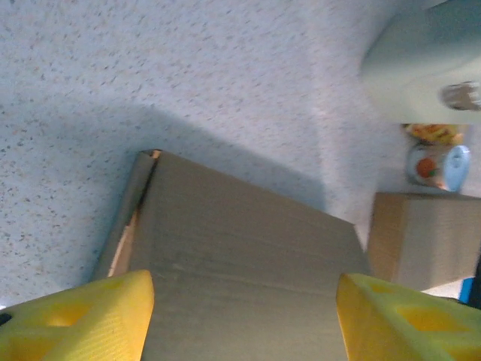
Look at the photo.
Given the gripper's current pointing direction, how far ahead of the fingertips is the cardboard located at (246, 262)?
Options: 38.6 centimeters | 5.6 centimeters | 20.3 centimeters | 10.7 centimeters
10.7 centimeters

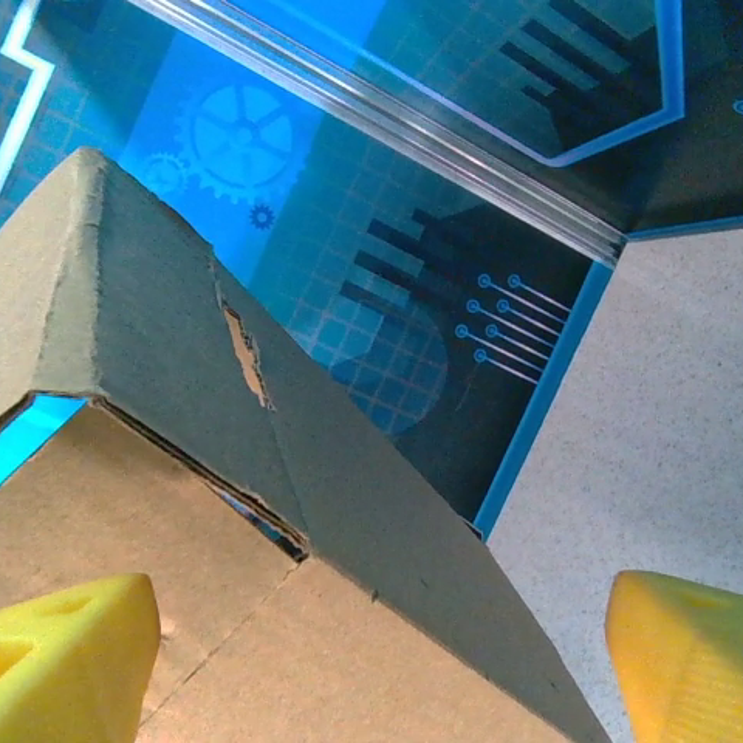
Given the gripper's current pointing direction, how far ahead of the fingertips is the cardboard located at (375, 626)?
2.1 centimeters.

